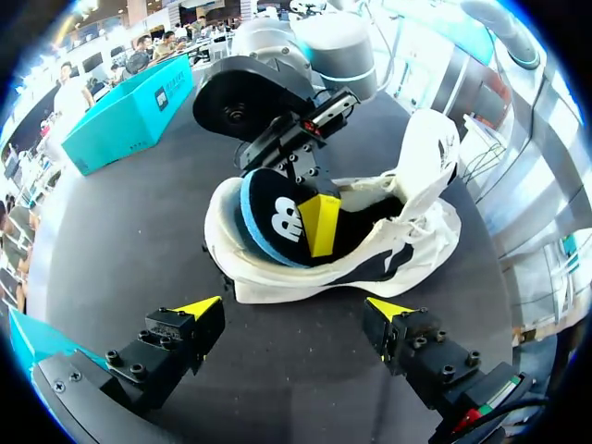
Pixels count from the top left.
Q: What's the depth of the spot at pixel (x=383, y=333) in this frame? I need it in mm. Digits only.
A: 72
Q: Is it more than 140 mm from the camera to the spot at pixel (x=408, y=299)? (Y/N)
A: Y
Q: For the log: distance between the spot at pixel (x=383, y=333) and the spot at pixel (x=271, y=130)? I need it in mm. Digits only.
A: 161
